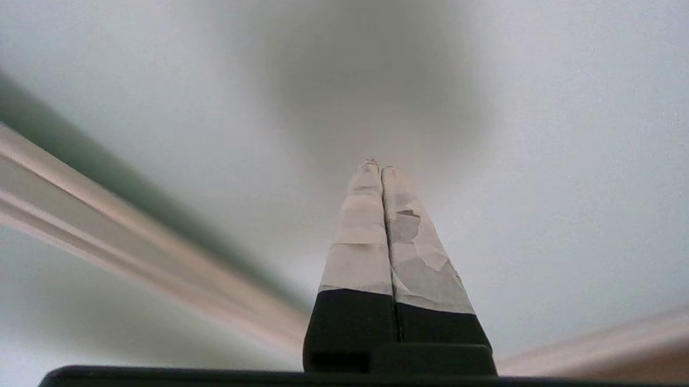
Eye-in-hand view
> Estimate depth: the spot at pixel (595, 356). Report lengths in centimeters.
68.5
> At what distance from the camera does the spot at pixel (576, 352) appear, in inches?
27.0
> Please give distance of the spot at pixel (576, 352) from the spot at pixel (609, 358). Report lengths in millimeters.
74
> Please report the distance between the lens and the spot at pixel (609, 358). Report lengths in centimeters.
69.1
